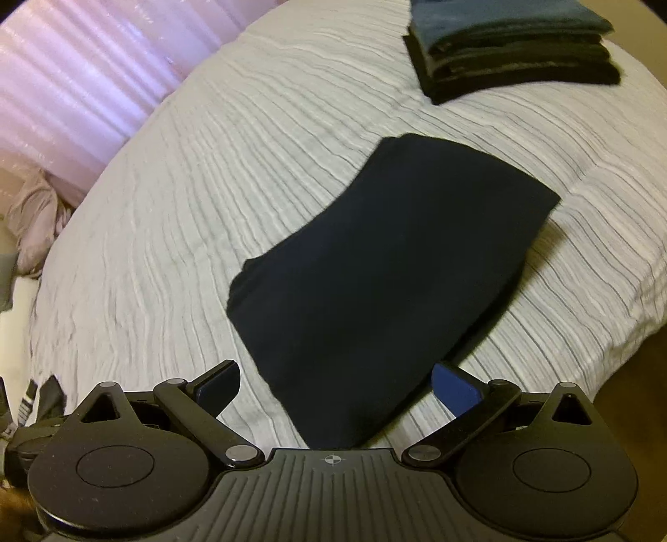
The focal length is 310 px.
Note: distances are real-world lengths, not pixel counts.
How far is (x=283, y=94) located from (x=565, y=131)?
1.537 ft

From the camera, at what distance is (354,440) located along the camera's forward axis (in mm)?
241

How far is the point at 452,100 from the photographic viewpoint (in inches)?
13.19

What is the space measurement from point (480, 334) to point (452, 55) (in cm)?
35.1

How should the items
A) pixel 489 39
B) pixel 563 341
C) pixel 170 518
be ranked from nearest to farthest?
pixel 170 518
pixel 563 341
pixel 489 39

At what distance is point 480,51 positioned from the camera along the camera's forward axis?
286 mm

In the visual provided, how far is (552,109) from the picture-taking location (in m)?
0.249

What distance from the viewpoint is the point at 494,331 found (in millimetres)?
226

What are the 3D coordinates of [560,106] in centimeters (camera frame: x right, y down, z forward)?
(27.1, -21.1, 24.4)

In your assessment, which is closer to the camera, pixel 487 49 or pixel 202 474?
pixel 202 474

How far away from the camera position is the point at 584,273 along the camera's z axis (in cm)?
20.2

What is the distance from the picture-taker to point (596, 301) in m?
0.189

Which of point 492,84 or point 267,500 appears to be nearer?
point 267,500

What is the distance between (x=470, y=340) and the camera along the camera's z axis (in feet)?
0.758

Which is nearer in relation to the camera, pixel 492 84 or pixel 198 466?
pixel 198 466

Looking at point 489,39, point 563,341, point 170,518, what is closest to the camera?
point 170,518

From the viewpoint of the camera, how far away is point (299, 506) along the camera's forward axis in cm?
4.6

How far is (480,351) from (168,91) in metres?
1.691

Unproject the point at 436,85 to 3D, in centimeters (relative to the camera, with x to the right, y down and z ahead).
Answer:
(14.2, -26.7, 33.5)

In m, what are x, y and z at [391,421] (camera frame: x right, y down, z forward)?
(0.052, 0.111, 0.241)

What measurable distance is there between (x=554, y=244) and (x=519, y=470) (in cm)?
24.9

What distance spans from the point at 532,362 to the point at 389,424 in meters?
0.128

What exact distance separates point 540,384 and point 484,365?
0.165 ft
